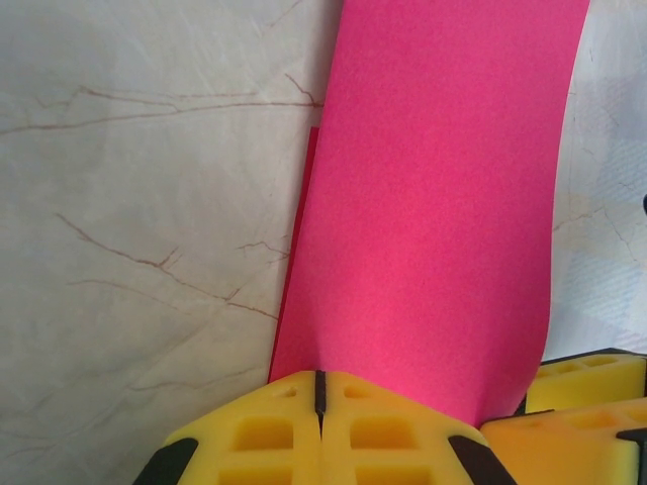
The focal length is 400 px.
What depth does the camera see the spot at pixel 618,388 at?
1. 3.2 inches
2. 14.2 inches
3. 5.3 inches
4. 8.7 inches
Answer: 3
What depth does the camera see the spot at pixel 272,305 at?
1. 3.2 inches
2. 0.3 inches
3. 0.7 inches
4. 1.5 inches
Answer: 1
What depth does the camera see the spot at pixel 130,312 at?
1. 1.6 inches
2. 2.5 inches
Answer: 2
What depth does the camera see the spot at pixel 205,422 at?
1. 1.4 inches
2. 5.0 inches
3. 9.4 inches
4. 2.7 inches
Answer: 4
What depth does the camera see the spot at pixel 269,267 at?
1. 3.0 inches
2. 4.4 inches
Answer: 1
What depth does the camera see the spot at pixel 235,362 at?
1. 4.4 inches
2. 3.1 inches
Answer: 2
